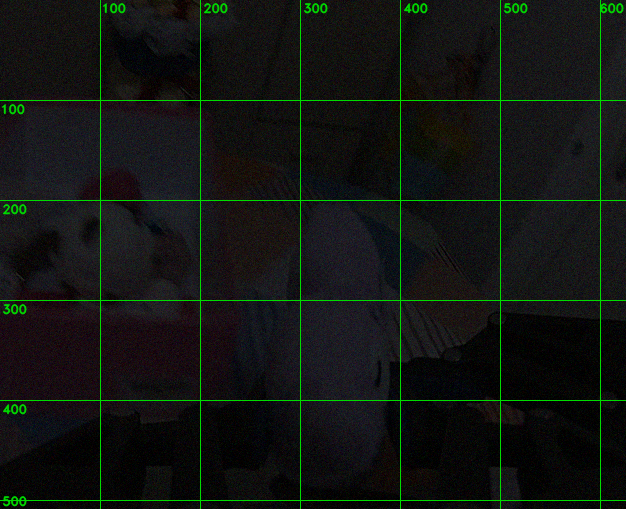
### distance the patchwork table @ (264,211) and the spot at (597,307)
~1030 mm.

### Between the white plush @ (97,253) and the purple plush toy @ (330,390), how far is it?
~238 mm.

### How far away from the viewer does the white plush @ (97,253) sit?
~291 mm.

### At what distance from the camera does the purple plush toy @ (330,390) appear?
~117 mm.

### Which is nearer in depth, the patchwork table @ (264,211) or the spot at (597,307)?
The patchwork table @ (264,211).

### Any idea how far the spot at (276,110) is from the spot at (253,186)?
~675 mm.

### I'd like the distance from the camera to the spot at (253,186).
~596 mm.

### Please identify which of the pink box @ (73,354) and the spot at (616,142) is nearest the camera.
The pink box @ (73,354).

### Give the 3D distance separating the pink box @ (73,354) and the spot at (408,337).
~318 mm.

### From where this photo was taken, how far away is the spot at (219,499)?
~63 mm.

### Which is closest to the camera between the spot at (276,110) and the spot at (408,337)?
The spot at (408,337).

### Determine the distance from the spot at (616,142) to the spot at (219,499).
~938 mm.

